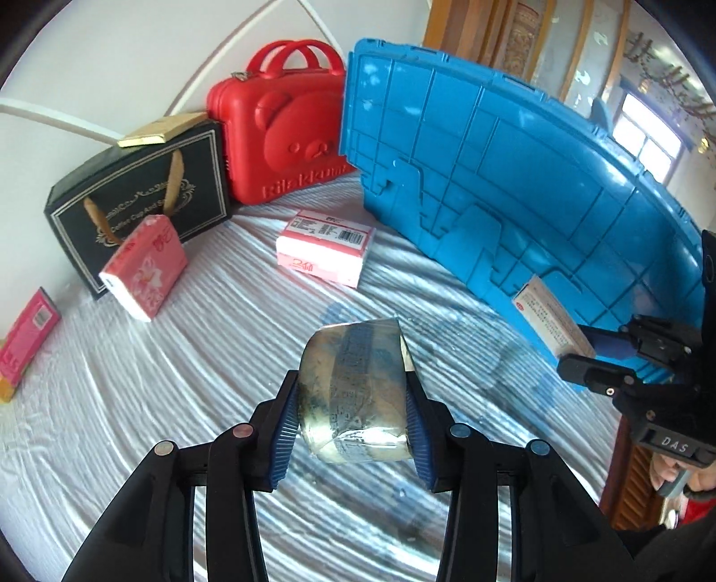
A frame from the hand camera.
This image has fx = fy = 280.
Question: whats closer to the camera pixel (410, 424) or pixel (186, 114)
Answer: That would be pixel (410, 424).

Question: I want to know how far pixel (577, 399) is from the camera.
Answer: 31.5 cm from the camera.

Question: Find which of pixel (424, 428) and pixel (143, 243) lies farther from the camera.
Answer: Probably pixel (143, 243).

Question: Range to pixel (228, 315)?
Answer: It's about 32.7 cm away.

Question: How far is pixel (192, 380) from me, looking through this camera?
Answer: Approximately 26.9 cm.

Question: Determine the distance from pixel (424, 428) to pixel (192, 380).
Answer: Just about 28.2 cm.

